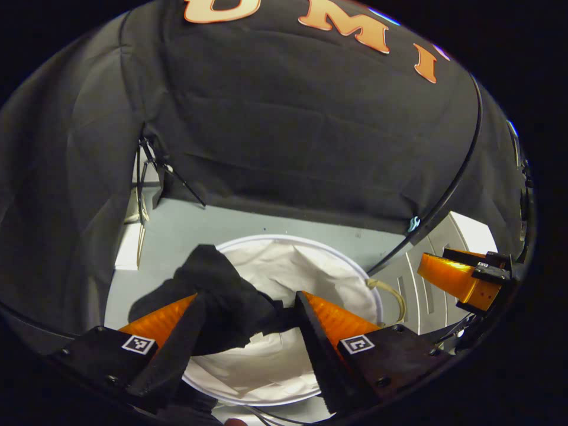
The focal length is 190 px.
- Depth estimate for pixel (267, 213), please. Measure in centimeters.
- about 99.9cm
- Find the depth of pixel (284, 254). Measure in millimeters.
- about 409mm
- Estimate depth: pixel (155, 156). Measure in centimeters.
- about 65.8cm
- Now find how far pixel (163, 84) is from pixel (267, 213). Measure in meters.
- about 0.867m
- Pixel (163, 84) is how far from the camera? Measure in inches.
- about 17.8in
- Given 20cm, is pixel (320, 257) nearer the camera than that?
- no
